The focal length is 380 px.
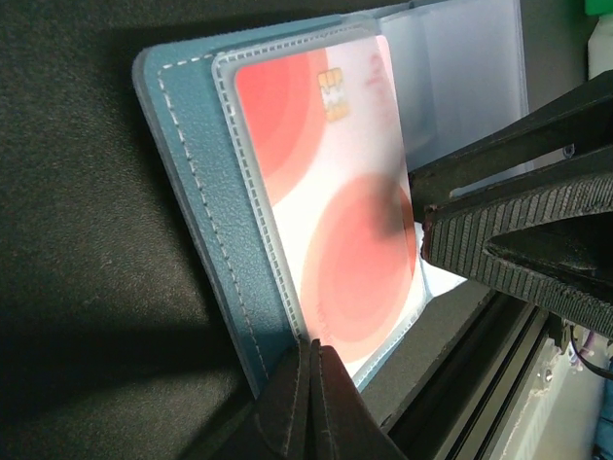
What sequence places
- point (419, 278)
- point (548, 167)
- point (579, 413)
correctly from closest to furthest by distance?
point (548, 167)
point (419, 278)
point (579, 413)

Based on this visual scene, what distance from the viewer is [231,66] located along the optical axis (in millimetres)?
71

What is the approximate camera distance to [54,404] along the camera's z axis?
0.203ft

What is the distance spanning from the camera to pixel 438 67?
0.134 metres

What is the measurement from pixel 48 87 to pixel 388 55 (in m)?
0.081

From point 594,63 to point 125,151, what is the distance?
1.339 feet

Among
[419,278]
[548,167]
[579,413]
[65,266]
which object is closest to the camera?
[65,266]

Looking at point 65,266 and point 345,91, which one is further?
point 345,91

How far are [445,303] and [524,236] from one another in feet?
0.202

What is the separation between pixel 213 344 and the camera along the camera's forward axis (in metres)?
0.083

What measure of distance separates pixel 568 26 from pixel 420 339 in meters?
0.285

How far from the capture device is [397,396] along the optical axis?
142 mm

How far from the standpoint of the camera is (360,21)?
0.095 m

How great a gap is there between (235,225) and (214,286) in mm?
13

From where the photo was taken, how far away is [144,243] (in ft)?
0.231

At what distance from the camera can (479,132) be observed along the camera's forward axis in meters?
0.167

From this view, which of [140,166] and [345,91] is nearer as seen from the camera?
[140,166]

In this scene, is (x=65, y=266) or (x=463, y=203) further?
(x=463, y=203)

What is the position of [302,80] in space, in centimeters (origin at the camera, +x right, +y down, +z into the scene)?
(-0.1, -3.2, 8.2)

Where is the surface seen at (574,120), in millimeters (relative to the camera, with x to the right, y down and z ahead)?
(79, -32, 111)

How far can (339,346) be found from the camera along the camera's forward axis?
0.103 meters

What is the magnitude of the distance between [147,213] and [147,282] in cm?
1.3

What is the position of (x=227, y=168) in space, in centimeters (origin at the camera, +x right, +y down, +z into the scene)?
(-1.5, -1.2, 7.3)
